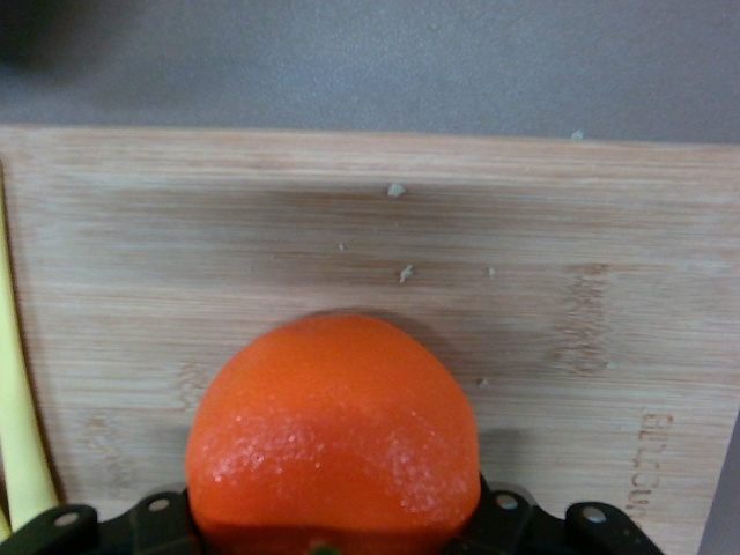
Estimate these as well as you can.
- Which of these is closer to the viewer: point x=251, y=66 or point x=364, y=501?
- Point x=364, y=501
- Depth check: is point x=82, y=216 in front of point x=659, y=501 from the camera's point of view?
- Yep
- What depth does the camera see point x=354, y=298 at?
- 0.138 m
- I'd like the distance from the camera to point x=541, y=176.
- 0.126 m
